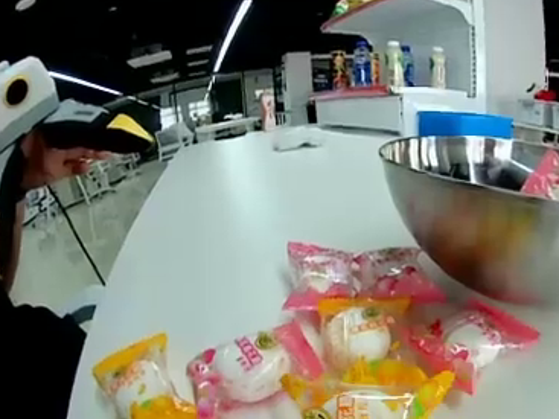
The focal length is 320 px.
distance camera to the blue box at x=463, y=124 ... 0.772 metres.
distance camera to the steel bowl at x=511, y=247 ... 0.103 metres.
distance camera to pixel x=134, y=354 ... 0.152 metres.
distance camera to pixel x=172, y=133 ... 5.605 metres.
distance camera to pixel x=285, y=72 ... 7.489 metres.
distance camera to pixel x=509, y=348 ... 0.118 metres.
